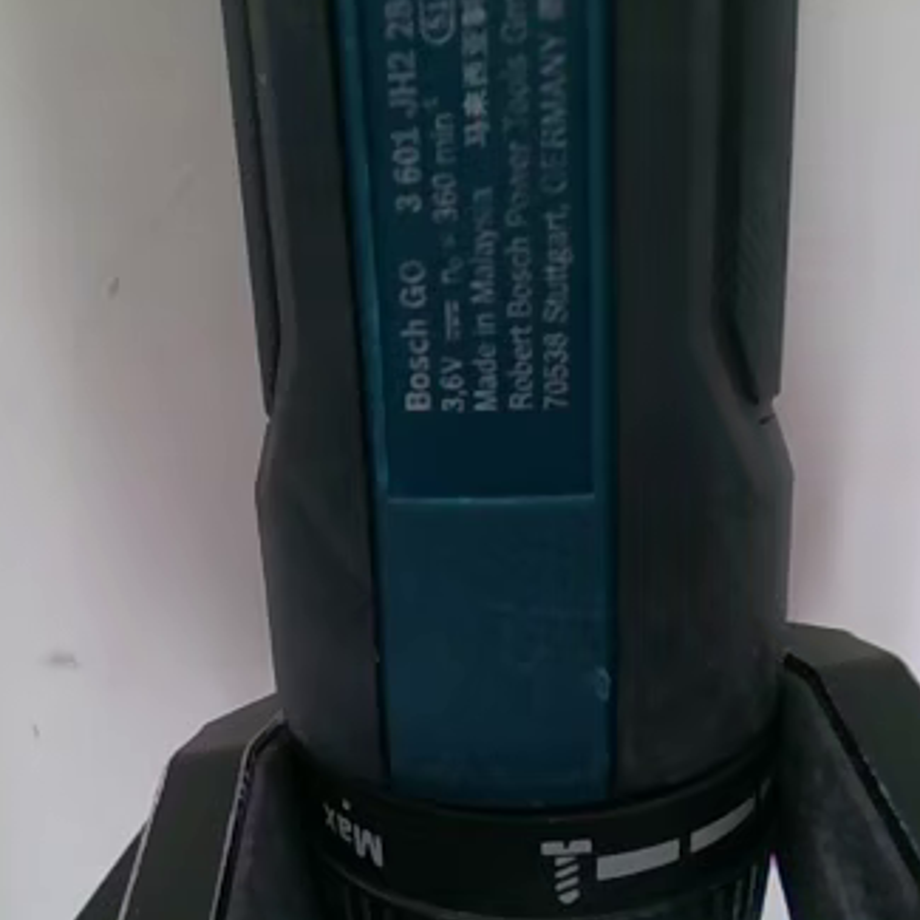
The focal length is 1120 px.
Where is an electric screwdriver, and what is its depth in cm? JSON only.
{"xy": [513, 142], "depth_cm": 6.1}
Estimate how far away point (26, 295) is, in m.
0.109
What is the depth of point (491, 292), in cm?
6.4
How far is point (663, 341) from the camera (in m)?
0.064
